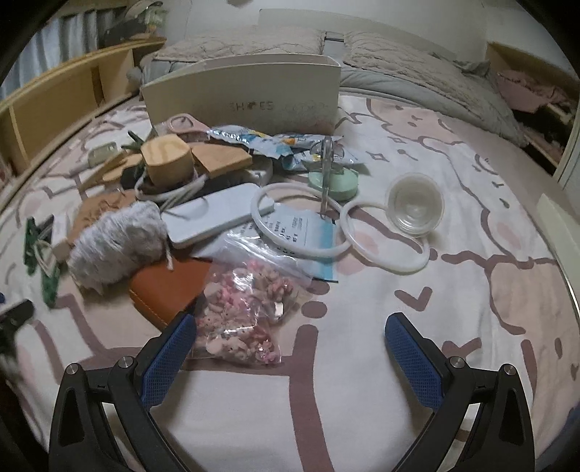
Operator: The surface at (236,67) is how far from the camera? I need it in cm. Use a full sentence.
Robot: Judging by eye, the surface at (236,67) is 21.6cm from the camera.
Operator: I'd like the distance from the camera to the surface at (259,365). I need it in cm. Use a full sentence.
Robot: Relative to the camera, the surface at (259,365) sits at a depth of 10.4cm.
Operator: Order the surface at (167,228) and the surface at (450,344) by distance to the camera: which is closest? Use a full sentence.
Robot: The surface at (167,228) and the surface at (450,344) differ in depth, and the closer of them is the surface at (450,344).
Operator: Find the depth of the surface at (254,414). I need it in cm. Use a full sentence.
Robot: Judging by eye, the surface at (254,414) is 8.4cm from the camera.
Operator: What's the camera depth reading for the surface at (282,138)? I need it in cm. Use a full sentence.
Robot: Judging by eye, the surface at (282,138) is 25.7cm from the camera.
